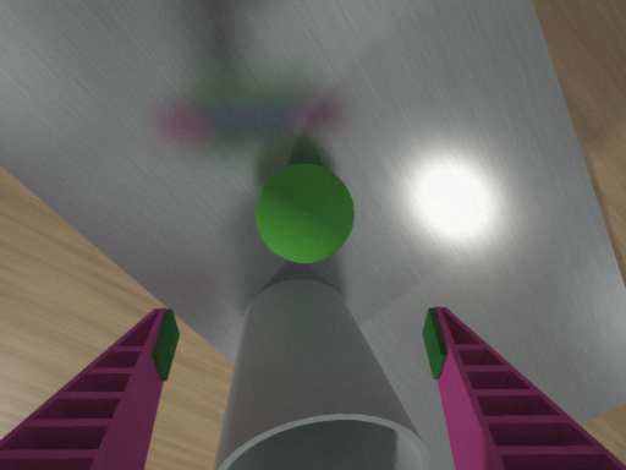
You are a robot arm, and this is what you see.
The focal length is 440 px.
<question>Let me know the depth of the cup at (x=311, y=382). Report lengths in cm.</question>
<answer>16.2 centimetres</answer>
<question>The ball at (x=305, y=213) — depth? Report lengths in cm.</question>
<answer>17.1 centimetres</answer>
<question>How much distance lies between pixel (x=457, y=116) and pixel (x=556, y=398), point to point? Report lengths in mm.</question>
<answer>238 millimetres</answer>
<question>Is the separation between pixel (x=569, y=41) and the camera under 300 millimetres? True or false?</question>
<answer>true</answer>
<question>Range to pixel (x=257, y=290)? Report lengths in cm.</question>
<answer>23.6 centimetres</answer>
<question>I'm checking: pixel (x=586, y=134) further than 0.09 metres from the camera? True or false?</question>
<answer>true</answer>
